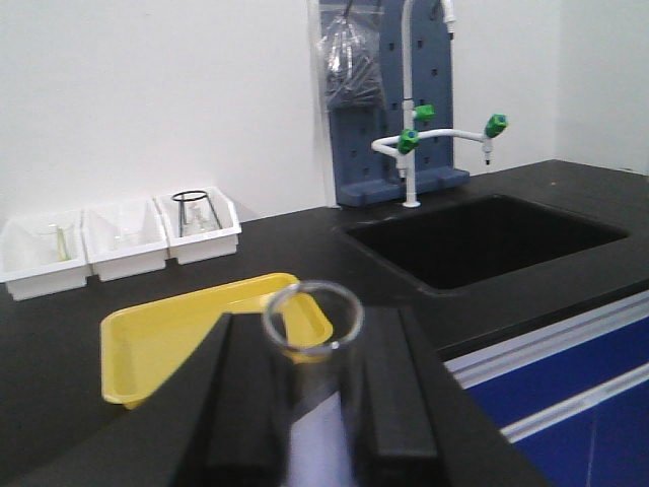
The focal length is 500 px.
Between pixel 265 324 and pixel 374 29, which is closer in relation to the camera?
pixel 265 324

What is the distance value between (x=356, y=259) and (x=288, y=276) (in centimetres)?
18.3

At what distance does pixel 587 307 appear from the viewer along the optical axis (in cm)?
81.3

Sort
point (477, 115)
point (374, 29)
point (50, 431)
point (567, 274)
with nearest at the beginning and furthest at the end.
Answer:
point (50, 431)
point (567, 274)
point (374, 29)
point (477, 115)

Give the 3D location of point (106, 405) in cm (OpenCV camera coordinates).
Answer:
(-26.5, 23.5, 64.7)

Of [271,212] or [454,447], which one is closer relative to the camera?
[454,447]

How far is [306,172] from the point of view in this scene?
1382 mm

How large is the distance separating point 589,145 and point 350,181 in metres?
0.81

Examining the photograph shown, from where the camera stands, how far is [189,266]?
107.3cm

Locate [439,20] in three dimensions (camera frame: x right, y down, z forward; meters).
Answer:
(0.348, -0.556, 1.392)

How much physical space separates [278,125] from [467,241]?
608 millimetres

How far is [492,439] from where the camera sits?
0.08 meters

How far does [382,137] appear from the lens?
141.7 cm

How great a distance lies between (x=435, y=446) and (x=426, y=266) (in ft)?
4.28

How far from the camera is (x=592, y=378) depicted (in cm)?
91.2

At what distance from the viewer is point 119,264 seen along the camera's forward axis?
1.03m

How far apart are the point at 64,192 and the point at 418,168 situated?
0.95 metres

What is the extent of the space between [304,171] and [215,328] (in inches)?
50.30

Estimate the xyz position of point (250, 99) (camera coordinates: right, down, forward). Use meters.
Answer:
(-0.158, -0.309, 1.268)

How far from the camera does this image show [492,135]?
1182 mm

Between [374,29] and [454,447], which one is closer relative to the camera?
[454,447]

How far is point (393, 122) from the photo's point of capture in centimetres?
141.9

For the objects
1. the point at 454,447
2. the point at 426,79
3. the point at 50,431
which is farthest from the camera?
the point at 426,79
